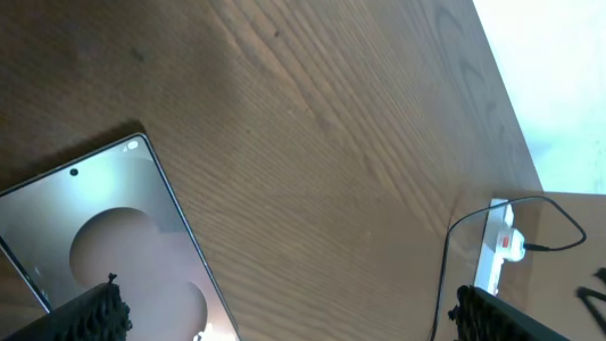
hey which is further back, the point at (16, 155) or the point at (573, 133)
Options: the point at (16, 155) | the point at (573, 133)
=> the point at (573, 133)
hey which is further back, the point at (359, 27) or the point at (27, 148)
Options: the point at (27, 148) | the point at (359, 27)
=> the point at (359, 27)
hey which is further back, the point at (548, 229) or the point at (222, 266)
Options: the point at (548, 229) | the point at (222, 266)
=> the point at (548, 229)
